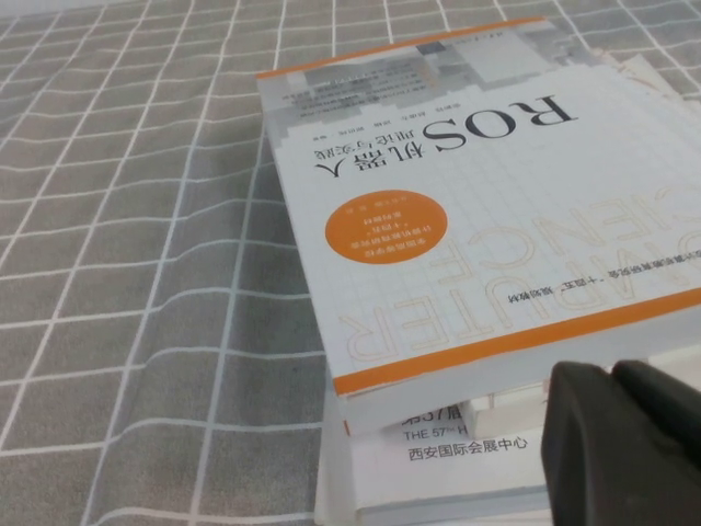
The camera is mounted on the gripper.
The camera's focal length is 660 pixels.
(1) Would you say the spot at pixel (x=698, y=385) sits under 40 cm away from the camera? Reply YES or NO.
Solution: YES
(2) I want to know how far the spot at pixel (x=237, y=181) is from the spot at pixel (x=520, y=141).
Solution: Around 18 cm, point to point.
(3) Please report the distance between the lens and the spot at pixel (x=426, y=82).
Solution: Approximately 37 cm.
(4) The spot at pixel (x=237, y=181) vs the spot at pixel (x=520, y=141): how much deeper into the scene is the first?
Solution: The spot at pixel (x=237, y=181) sits 10 cm further back.
(5) which of the spot at pixel (x=351, y=72) and the spot at pixel (x=24, y=391) does the camera see from farther away
Solution: Farther: the spot at pixel (x=351, y=72)
(6) Distance of the spot at pixel (x=684, y=442) from the lens?
Solution: About 9 cm from the camera.
